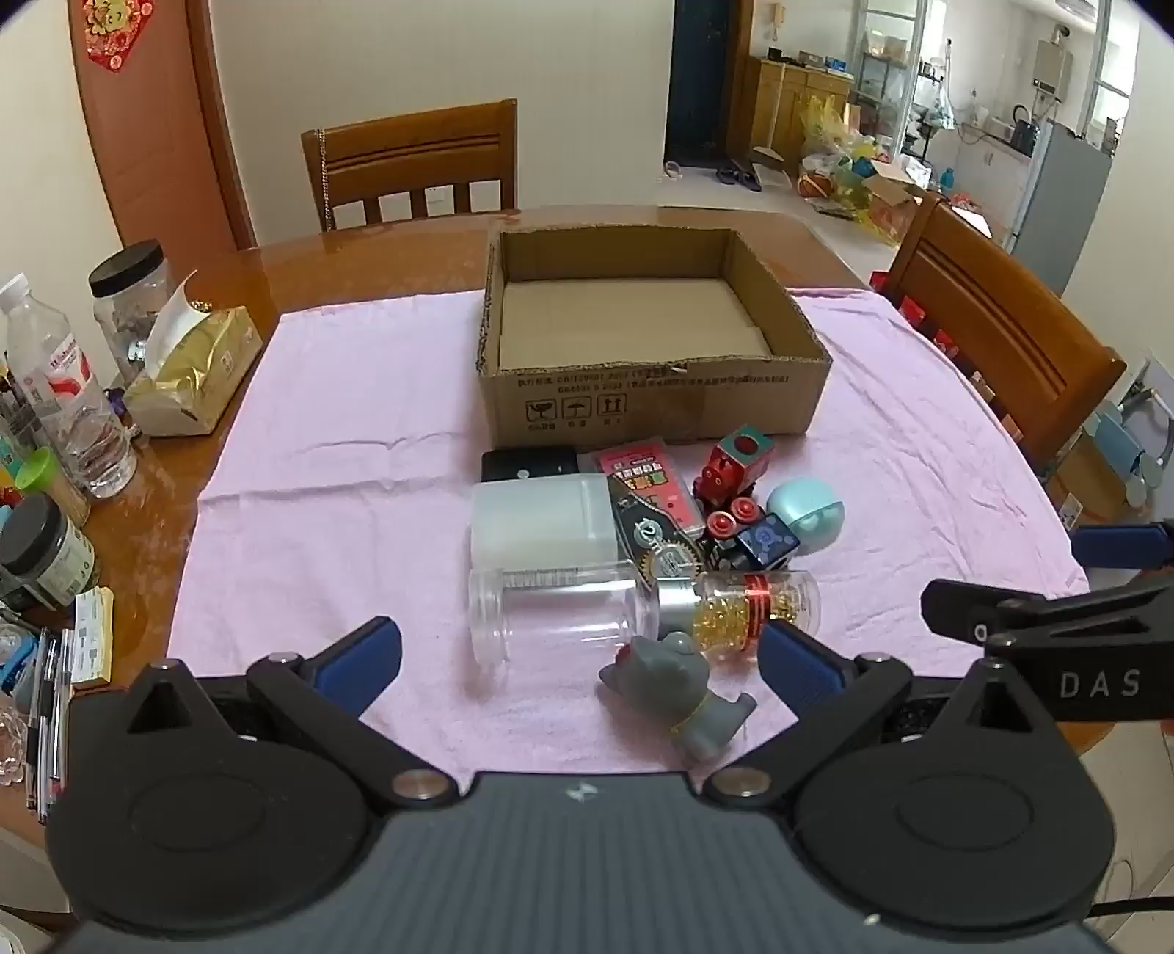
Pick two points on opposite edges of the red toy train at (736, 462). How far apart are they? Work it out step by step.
Real size ≈ 6.6 cm
Opposite edges: (703, 510), (759, 431)
Size in the image = √((759 − 703)² + (510 − 431)²) = 97 px
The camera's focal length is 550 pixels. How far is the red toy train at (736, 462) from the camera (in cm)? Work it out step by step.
Distance from the camera = focal length × real size ÷ size in the image = 550 × 6.6 ÷ 97 = 37.4 cm
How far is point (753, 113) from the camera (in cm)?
298.8
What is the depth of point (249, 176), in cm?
170.7
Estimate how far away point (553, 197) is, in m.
2.081
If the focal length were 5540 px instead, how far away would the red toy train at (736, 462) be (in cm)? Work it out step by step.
Distance from the camera = focal length × real size ÷ size in the image = 5540 × 6.6 ÷ 97 = 376.9 cm
